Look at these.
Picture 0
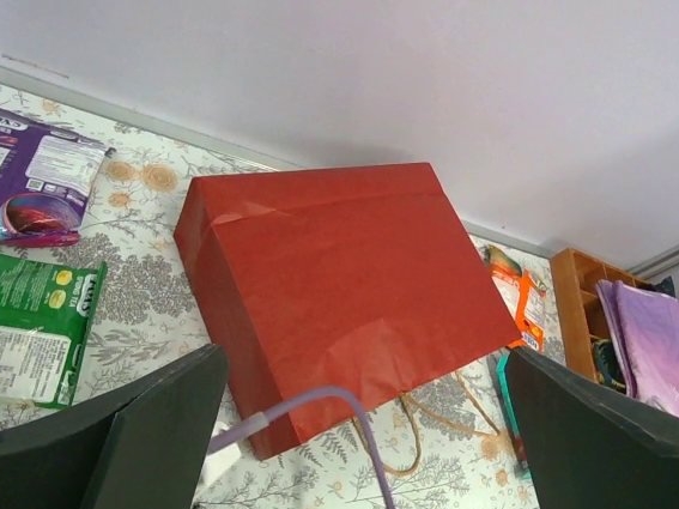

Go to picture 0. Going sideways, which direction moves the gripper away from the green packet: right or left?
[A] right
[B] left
A
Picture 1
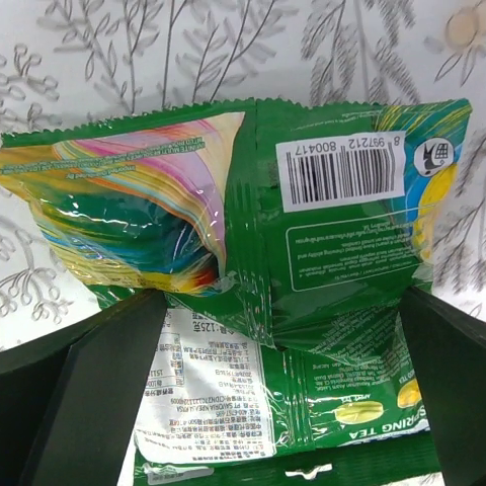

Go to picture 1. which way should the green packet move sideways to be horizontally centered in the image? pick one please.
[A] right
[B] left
B
